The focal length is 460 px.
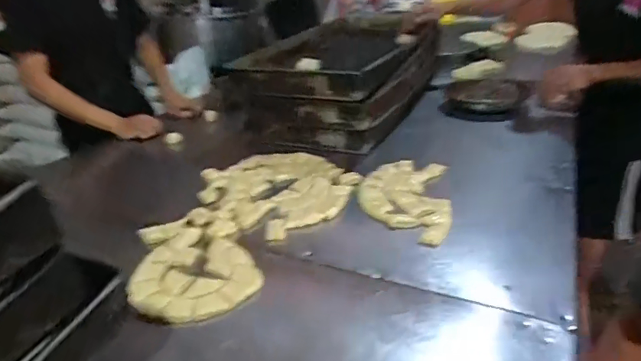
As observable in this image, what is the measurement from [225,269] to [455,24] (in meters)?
1.418

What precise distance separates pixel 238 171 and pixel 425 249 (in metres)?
0.448

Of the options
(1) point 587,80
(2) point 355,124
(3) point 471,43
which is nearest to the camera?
(2) point 355,124

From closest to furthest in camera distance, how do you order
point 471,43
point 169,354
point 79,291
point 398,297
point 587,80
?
point 79,291, point 169,354, point 398,297, point 587,80, point 471,43

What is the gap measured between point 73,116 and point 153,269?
706 mm

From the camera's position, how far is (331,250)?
0.774 meters

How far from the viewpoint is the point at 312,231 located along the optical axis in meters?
0.819

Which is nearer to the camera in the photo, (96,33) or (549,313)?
(549,313)

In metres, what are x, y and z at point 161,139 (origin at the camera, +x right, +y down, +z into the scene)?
(-0.411, -0.106, 1.198)

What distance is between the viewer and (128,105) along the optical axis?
1512 millimetres

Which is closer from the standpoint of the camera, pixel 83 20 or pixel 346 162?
pixel 346 162

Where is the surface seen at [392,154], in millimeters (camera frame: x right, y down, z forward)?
(178, -65, 1137)

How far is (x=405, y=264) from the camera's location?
0.731m

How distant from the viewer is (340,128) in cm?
107.6

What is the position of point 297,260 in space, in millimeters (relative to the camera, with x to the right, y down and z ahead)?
(-39, 132, 764)

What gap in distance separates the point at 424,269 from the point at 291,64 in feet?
3.024

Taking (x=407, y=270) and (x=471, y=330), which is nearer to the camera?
(x=471, y=330)

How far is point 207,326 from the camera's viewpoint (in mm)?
636

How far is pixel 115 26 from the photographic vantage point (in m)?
1.346

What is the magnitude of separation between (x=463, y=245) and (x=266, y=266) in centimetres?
32.3

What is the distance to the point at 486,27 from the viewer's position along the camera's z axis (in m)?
1.888

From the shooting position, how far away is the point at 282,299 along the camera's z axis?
26.75 inches

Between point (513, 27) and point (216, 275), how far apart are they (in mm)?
1866
